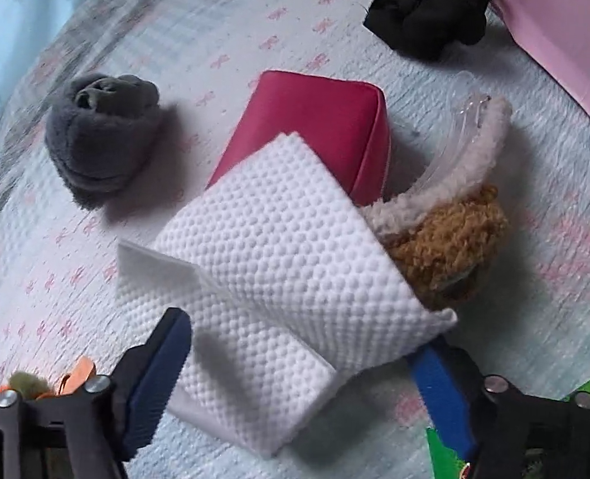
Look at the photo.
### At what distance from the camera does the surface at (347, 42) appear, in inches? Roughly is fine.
7

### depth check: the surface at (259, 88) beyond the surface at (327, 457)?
yes

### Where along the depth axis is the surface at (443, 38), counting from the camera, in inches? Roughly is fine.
6

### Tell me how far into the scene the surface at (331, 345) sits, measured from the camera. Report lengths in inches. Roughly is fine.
4

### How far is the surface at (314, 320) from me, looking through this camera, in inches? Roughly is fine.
4

